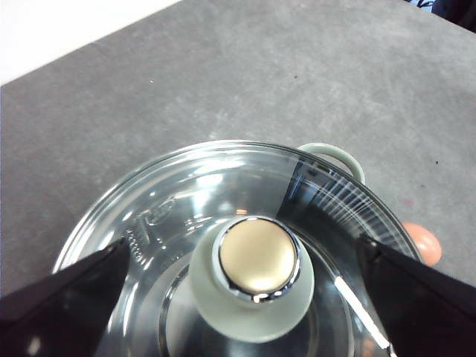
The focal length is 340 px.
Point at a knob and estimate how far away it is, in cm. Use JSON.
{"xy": [255, 266], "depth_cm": 16.8}
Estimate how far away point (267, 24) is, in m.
0.631
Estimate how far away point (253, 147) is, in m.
0.282
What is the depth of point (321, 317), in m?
0.290
